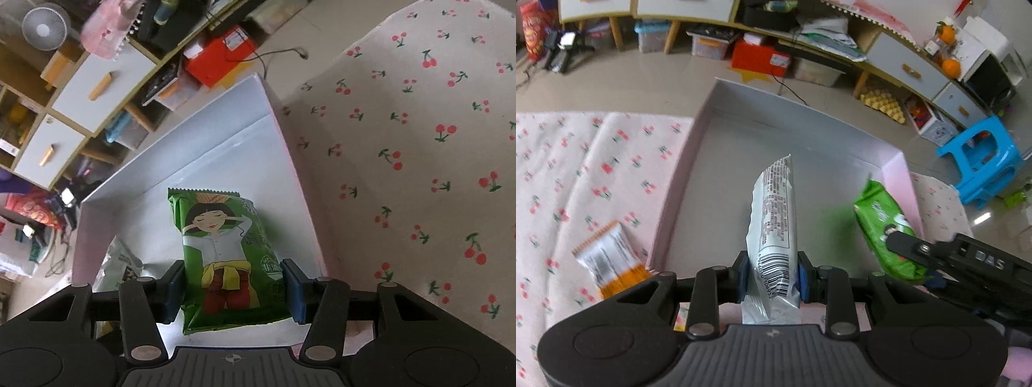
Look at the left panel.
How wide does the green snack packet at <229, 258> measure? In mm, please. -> Around 41 millimetres, I'd say.
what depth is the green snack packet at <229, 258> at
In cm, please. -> Depth: 13.0 centimetres.
